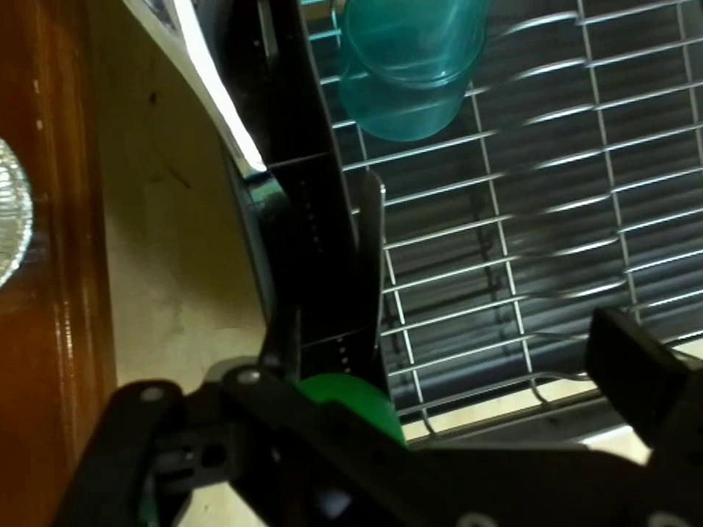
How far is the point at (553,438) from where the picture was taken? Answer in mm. 359
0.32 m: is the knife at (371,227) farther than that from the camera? no
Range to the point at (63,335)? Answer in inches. 10.4
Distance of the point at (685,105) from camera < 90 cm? yes
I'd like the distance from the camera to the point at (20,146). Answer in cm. 25.1
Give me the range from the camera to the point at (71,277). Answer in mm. 265
